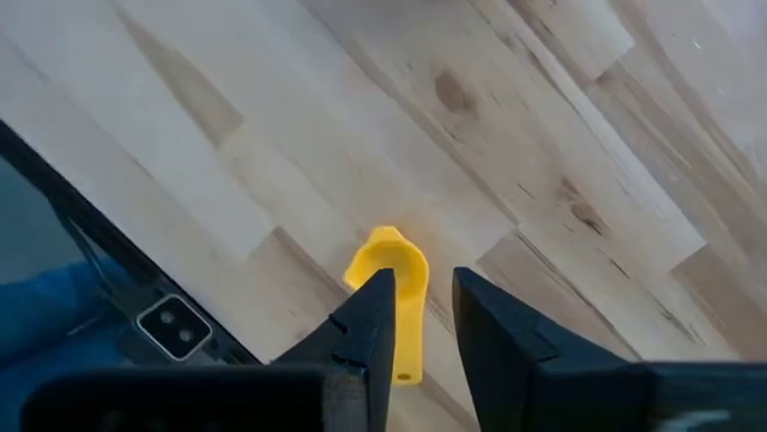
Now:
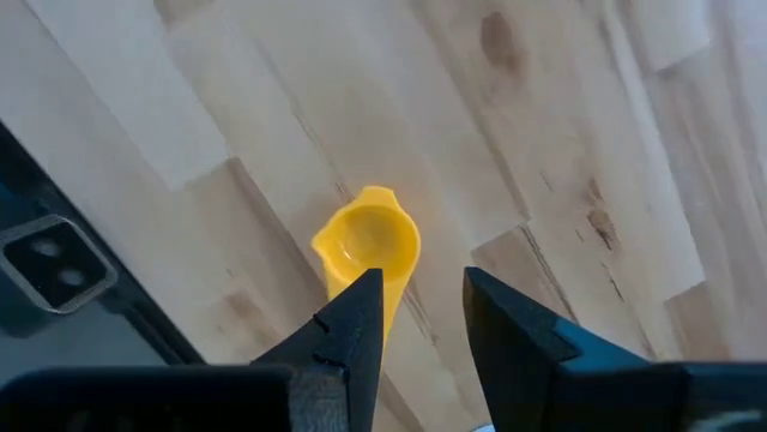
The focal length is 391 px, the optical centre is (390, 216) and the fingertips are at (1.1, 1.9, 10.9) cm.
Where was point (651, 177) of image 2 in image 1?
[618, 165]
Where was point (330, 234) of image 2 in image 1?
[356, 270]
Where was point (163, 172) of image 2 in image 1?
[232, 249]
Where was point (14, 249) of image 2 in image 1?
[146, 321]
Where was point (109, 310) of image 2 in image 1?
[212, 356]
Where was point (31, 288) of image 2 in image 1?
[162, 347]
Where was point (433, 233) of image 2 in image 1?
[438, 253]
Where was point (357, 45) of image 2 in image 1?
[345, 124]
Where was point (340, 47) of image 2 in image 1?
[334, 129]
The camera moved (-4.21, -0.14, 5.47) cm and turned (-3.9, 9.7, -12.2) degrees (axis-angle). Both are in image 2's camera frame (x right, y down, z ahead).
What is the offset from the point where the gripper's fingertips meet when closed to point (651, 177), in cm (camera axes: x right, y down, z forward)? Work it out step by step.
Match in image 1: (618, 165)
Lens distortion: small
Without the rotation = (618, 165) rotated by (3.9, -9.7, 12.2) degrees = (546, 182)
Parallax in x = 546 - 651 = -105 px
Pixels from centre = 546 - 390 = 156 px
Depth = (focal length * move right - pixels from centre * move ahead) / parallax = (391 * (-4.21) - 156 * 5.47) / (-105) = (-1646.11 - 853.32) / (-105) = -2499.43 / (-105) = 23.8 cm
Right of the camera: about 16.1 cm
Down from the camera: about -2.5 cm
Offset = (right, down, depth) - fingertips = (16.1, -2.5, 23.8) - (1.1, 1.9, 10.9) = (15.0, -4.4, 12.9) cm
Between the fingers? no
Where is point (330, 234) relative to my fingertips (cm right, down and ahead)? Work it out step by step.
Match in image 1: (356, 270)
Lens distortion: small
Without the rotation = (356, 270) rotated by (3.9, -9.7, 12.2) degrees = (280, 229)
Parallax in x = 280 - 330 = -50 px
Pixels from centre = 280 - 390 = -110 px
Depth = (focal length * move right - pixels from centre * move ahead) / parallax = (391 * (-4.21) - (-110) * 5.47) / (-50) = (-1646.11 - (-601.7)) / (-50) = -1044.41 / (-50) = 20.9 cm
Right of the camera = (x - centre x) * depth / focal length = (330 - 390) * 20.9 / 391 = -3.2 cm
Down from the camera = (y - centre y) * depth / focal length = (234 - 216) * 20.9 / 391 = 1.0 cm
Offset = (right, down, depth) - fingertips = (-3.2, 1.0, 20.9) - (1.1, 1.9, 10.9) = (-4.3, -0.9, 10.0) cm
Between the fingers? no
